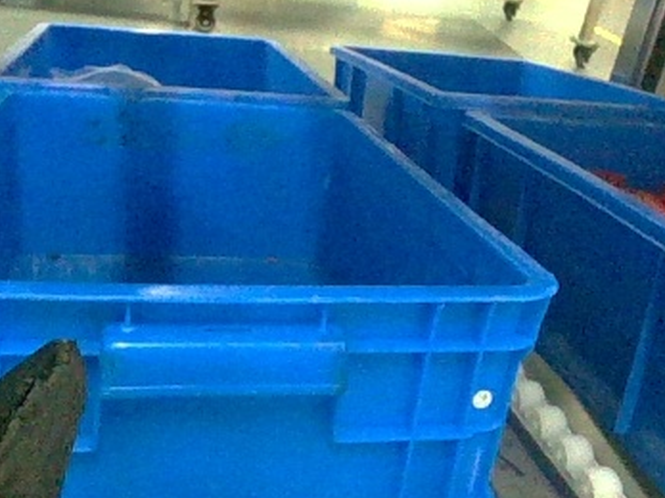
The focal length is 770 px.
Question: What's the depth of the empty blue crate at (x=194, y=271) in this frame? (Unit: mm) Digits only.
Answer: 748

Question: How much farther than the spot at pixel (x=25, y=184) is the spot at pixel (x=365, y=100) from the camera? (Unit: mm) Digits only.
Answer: 340

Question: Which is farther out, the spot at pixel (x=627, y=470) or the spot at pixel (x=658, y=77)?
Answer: spot at pixel (x=658, y=77)

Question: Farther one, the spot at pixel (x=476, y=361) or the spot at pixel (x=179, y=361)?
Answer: spot at pixel (x=476, y=361)

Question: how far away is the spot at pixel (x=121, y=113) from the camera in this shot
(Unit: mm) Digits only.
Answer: 692

